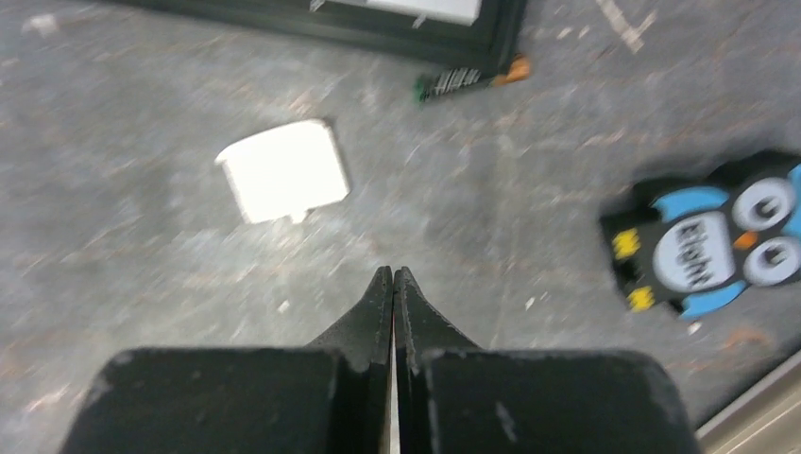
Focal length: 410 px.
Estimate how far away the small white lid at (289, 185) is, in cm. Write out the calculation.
Real span ≈ 4.2 cm
Edge pixels: (266, 130), (304, 219)
Apparent span = √((304 - 266)² + (219 - 130)²) = 97 px
Depth = focal length × real span / apparent span = 410 × 4.2 / 97 = 17.8 cm
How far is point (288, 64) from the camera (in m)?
0.166
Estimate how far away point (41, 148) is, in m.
0.192
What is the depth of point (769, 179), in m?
0.141
